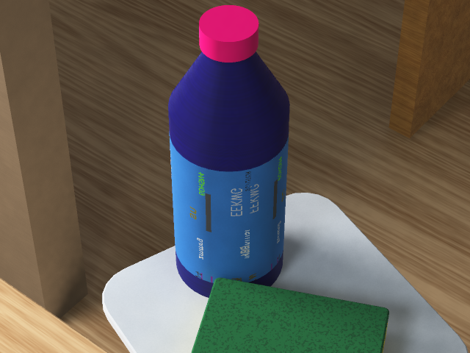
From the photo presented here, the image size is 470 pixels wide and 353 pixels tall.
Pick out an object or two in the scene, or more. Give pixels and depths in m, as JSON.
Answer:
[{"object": "bottle", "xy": [228, 157], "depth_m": 0.620}]

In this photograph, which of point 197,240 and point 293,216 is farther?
point 293,216

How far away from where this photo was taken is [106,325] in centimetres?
200.9

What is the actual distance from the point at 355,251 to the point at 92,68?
1.810 meters

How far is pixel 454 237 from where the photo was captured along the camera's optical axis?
2149 millimetres

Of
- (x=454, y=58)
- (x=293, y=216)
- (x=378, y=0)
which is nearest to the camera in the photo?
(x=293, y=216)

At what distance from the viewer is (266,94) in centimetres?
61.7

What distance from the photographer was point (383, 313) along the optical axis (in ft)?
2.184

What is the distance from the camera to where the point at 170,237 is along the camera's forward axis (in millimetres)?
2148

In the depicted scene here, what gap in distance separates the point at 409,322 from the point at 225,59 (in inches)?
7.95

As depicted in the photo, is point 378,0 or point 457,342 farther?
point 378,0

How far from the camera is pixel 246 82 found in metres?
0.608

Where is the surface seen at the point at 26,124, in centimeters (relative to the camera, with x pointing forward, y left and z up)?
(169.7, 29.6, 7.3)

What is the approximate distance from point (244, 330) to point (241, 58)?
0.510ft

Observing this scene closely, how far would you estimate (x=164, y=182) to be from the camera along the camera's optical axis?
7.375 ft

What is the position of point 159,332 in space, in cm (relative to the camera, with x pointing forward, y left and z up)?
(68.7, 4.3, -8.9)

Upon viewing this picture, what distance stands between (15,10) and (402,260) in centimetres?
87.7

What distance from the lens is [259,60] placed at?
0.616m
